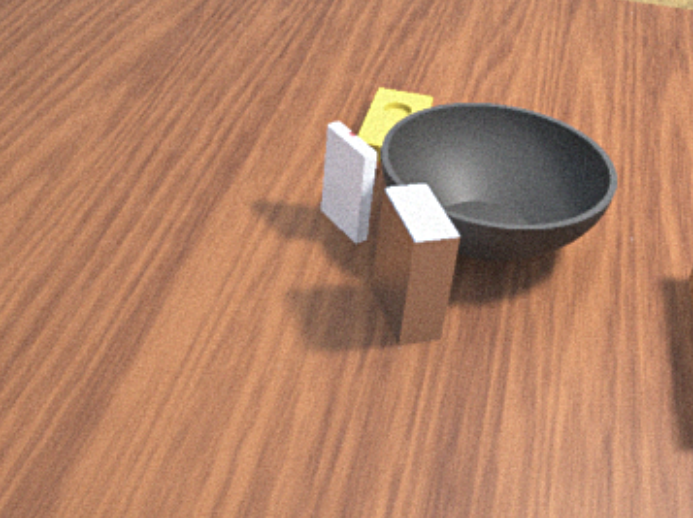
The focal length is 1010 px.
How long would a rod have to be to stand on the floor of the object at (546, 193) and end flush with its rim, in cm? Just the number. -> 5.3
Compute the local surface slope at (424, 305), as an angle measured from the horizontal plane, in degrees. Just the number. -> 90
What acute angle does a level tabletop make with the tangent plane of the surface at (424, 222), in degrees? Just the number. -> 0
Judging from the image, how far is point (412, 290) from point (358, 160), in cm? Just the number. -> 10.8
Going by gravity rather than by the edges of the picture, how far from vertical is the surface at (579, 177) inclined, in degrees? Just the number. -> 30
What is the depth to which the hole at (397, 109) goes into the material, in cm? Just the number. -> 0.6
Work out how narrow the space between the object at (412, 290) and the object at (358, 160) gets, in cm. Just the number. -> 4.8
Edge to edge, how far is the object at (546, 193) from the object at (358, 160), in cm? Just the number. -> 0.6
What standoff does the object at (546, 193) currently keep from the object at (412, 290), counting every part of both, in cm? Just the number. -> 0.5
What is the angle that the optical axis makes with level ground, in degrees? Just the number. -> 38
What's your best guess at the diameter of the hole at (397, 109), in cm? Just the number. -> 2.2
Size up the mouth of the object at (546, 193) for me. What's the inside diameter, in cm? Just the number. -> 14.1
